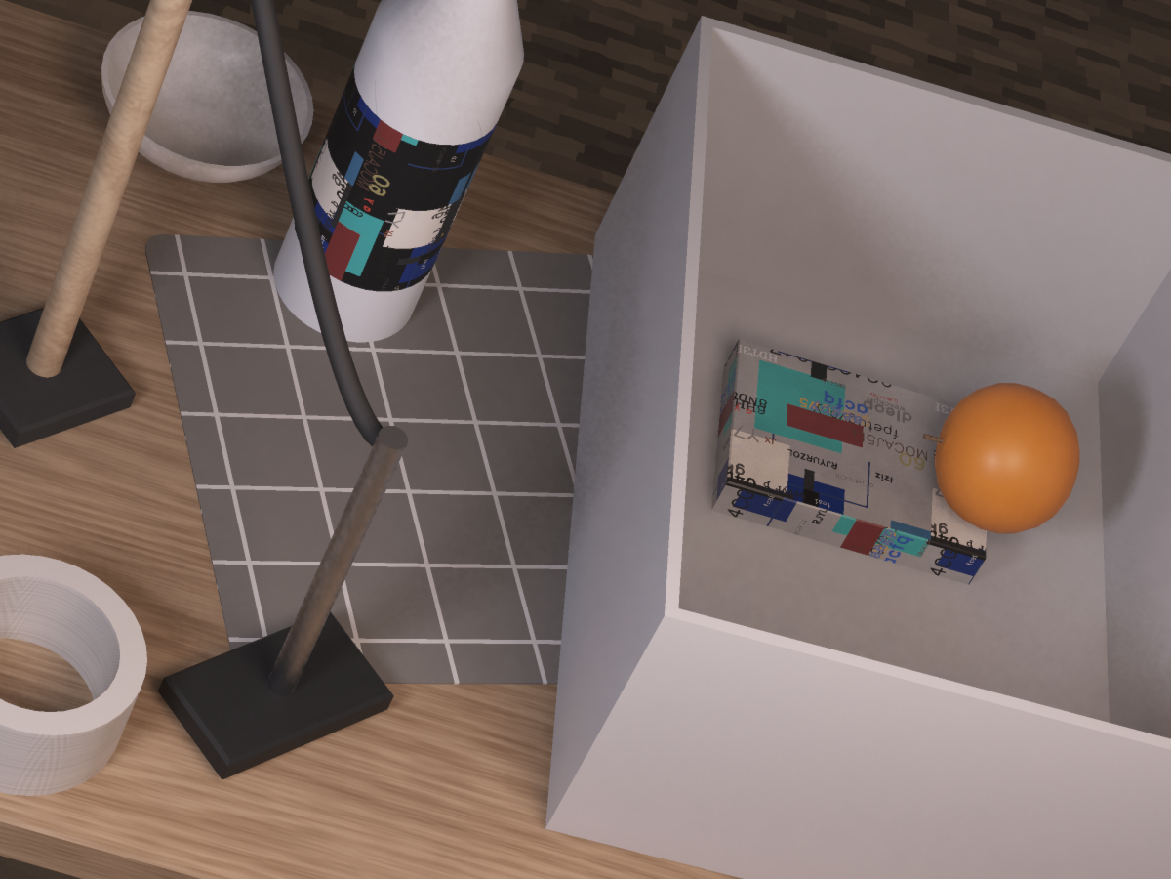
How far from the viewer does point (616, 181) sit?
3.437m

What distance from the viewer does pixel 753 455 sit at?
210.1 cm

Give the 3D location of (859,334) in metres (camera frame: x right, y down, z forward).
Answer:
(0.149, -0.057, 2.220)

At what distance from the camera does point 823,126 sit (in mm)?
2129

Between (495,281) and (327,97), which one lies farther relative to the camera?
(327,97)

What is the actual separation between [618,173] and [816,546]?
4.484 ft

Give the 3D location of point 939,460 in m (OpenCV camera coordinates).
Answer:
(0.182, 0.011, 2.097)

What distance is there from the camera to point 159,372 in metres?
2.044

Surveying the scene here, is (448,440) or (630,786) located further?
(448,440)

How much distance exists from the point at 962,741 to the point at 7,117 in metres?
0.617

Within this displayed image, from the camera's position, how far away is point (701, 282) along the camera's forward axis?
2206mm

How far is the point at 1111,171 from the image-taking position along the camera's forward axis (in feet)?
7.021

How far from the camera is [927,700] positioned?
6.067ft

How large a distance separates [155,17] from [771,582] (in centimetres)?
46.9

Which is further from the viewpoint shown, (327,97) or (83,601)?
(327,97)

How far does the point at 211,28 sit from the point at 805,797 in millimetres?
556

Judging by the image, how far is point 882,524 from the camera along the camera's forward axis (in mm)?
2100

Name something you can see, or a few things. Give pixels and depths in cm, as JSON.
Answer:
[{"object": "bowl", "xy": [210, 102], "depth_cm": 217.2}]
